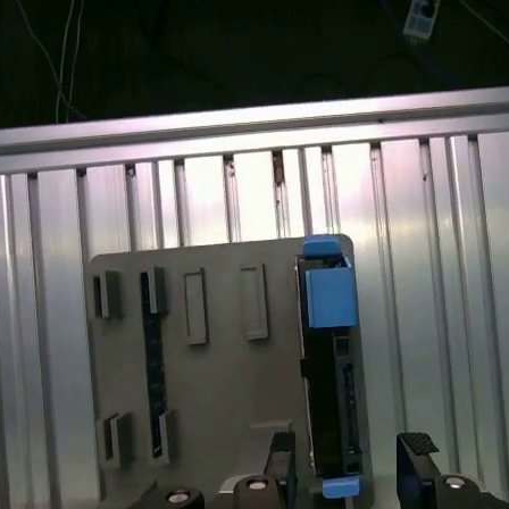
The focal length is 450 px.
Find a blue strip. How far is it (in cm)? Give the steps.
Pixel: (347, 487)
Edge pixels: (322, 489), (360, 485)
Apparent size = √((360 − 322)² + (489 − 485)²) = 38 px
Physical size ≈ 1.6 cm
Distance = focal length × physical size ÷ apparent size = 450 × 1.6 ÷ 38 = 18.9 cm
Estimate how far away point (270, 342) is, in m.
0.35
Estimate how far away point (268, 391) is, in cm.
35.0
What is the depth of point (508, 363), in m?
0.36
